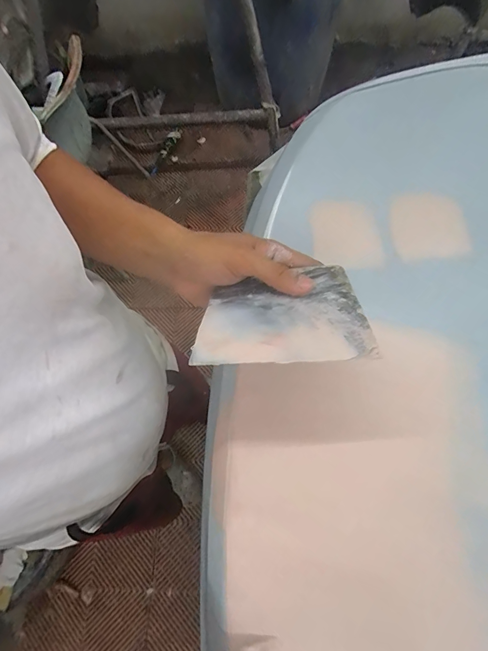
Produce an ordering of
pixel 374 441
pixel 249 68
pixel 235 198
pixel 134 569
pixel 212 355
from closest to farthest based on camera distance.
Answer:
pixel 212 355 → pixel 374 441 → pixel 134 569 → pixel 249 68 → pixel 235 198

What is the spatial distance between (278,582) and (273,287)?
25.7 centimetres

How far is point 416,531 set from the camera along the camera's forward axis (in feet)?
1.068

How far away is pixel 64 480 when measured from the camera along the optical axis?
12.13 inches

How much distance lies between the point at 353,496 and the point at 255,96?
1625 mm

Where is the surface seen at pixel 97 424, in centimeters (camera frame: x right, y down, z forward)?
(-12.9, 8.7, 32.7)

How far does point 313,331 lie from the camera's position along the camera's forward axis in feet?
0.972

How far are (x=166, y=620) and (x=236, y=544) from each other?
1.140 metres

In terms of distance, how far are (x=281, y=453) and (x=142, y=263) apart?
22.9 cm

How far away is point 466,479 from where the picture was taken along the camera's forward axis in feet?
1.064

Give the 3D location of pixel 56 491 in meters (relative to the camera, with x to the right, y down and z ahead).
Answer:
(-0.156, 0.138, 0.308)

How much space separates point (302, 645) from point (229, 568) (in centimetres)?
8.6

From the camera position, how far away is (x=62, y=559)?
1235mm

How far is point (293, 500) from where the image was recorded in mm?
344

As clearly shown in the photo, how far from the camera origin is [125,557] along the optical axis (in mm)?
1255

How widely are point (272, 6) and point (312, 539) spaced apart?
162.7 centimetres

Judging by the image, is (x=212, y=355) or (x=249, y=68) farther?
(x=249, y=68)

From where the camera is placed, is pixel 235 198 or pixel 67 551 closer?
pixel 67 551

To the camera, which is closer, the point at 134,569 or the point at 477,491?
the point at 477,491

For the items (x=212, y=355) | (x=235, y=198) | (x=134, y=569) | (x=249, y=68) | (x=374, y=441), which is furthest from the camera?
(x=235, y=198)

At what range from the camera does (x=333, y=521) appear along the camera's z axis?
13.25 inches

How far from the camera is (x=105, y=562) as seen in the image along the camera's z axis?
1247mm

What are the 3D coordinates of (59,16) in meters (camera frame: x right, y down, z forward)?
(-0.810, -1.358, 1.627)
